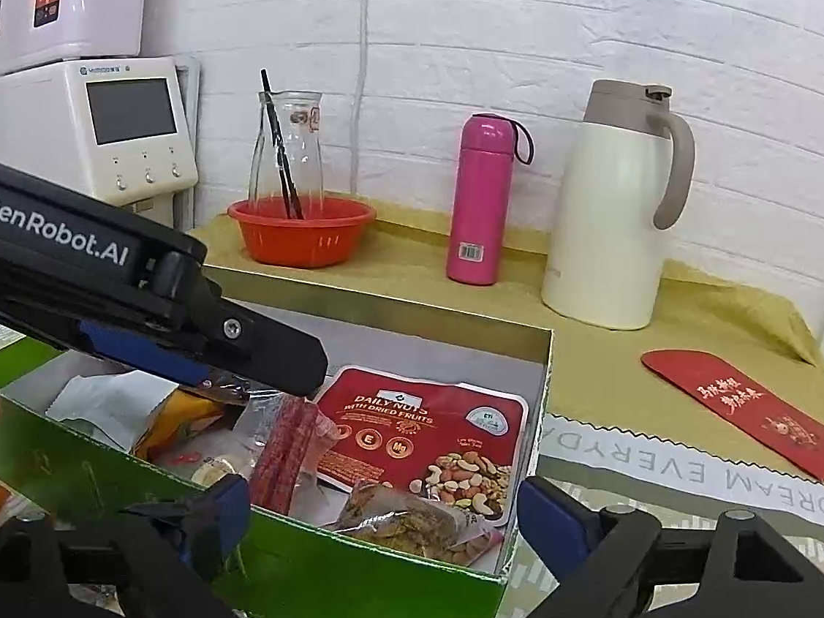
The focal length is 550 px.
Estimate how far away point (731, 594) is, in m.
0.056
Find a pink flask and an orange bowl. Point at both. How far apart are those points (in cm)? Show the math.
Pink flask: at (487, 137), depth ≈ 57.2 cm
Orange bowl: at (276, 240), depth ≈ 60.9 cm
Offset in the image plane ≈ 26.4 cm
Depth offset = 60.9 − 57.2 = 3.7 cm
Distance = √(offset in the image plane² + depth offset²) = √(26.4² + 3.7²) = 26.7 cm
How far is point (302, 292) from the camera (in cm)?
37.2
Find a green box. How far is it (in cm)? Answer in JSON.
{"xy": [300, 576], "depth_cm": 17.3}
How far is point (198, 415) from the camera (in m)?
0.282
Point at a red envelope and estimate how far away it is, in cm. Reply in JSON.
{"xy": [702, 375], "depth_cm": 43.5}
